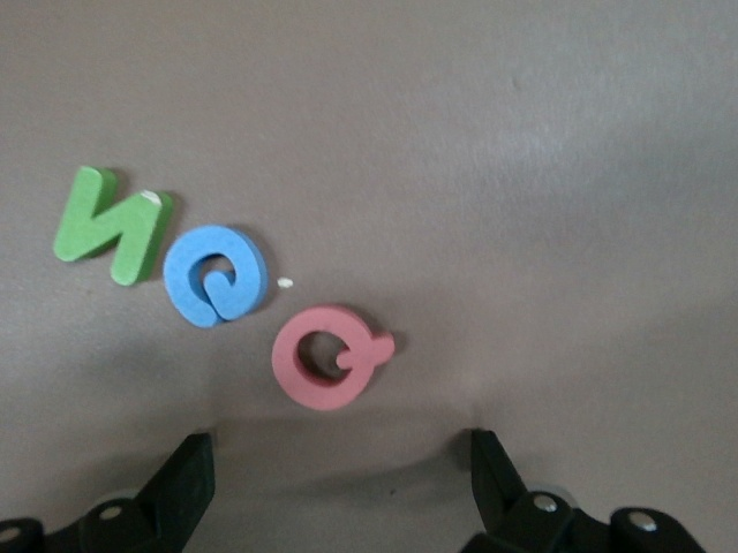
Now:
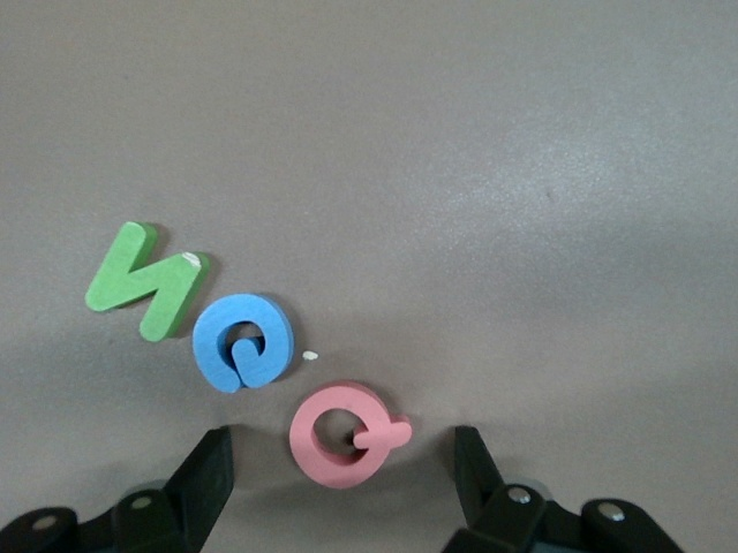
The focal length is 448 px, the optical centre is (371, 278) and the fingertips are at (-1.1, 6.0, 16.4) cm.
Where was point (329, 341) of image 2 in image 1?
[302, 266]
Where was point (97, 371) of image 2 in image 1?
[81, 323]
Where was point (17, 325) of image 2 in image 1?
out of view
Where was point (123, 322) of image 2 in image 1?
[96, 270]
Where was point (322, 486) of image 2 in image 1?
[312, 411]
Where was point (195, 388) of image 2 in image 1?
[176, 329]
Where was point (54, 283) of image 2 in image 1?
[20, 238]
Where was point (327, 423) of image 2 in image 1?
[310, 350]
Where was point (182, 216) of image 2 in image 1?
[139, 156]
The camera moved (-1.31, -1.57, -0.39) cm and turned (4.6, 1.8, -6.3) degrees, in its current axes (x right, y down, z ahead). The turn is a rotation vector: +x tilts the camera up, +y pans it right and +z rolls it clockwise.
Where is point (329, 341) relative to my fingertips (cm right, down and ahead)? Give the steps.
Match in image 1: (302, 266)
Lens distortion: small
With the camera's turn undone = (302, 266) rotated by (-4.6, -1.8, 6.3) degrees = (287, 294)
Shift in y = 294 − 341 = -47 px
Pixels from centre = 294 − 278 = 16 px
Depth = (focal length × move down − pixels from centre × move ahead) ÷ shift = (448 × (-1.57) − 16 × (-0.39)) ÷ (-47) = (-703.36 − (-6.24)) ÷ (-47) = -697.12 ÷ (-47) = 14.8 cm
Right of the camera = (x − centre x) × depth ÷ focal length = (329 − 371) × 14.8 ÷ 448 = -1.4 cm
Down from the camera = (y − centre y) × depth ÷ focal length = (341 − 278) × 14.8 ÷ 448 = 2.1 cm
From the fingertips = (right, down, depth) − fingertips = (-1.4, 2.1, 14.8) − (-1.1, 6.0, 16.4) = (-0.3, -3.9, -1.6) cm
Between the fingers? no
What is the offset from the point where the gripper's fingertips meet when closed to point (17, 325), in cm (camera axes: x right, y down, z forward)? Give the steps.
Match in image 1: out of view, so can't triangulate
Estimated depth ≈ 15.1 cm
Right of the camera ≈ -12.1 cm
Down from the camera ≈ 1.6 cm
From the fingertips = (right, down, depth) − fingertips = (-12.1, 1.6, 15.1) − (-1.1, 6.0, 16.4) = (-11.0, -4.4, -1.3) cm
Between the fingers? no
